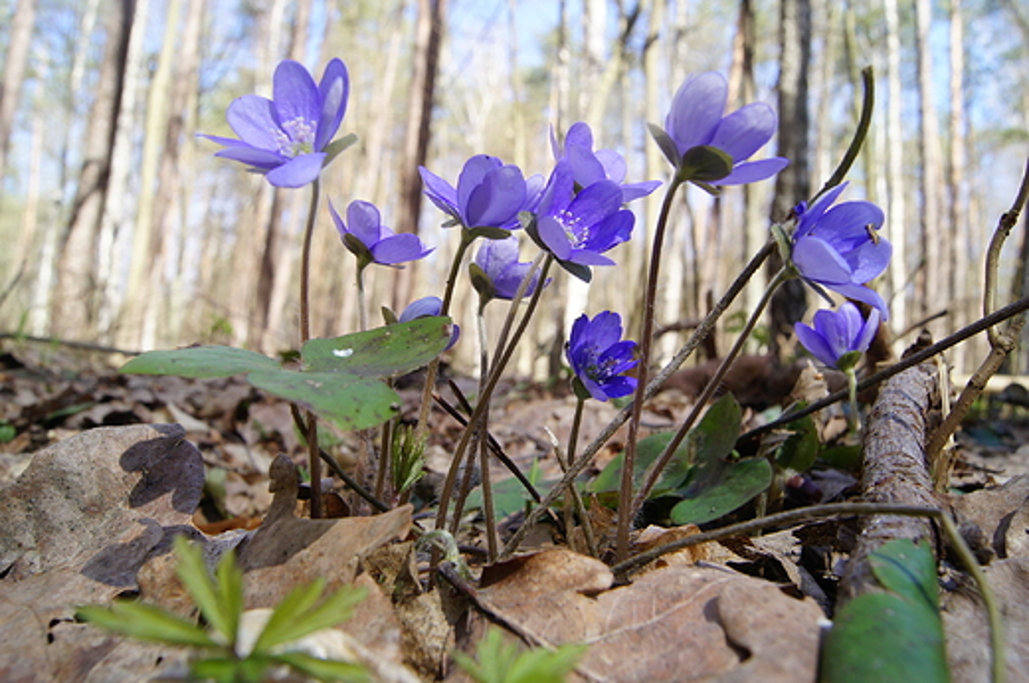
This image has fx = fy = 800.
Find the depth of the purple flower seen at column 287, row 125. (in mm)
171 mm

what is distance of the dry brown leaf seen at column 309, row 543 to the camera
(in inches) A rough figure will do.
6 in

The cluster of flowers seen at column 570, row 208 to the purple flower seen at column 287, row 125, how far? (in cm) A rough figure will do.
6 cm

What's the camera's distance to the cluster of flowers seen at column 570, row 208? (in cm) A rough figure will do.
17 cm

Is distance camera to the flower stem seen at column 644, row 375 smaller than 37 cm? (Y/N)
Y

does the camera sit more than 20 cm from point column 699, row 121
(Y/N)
N

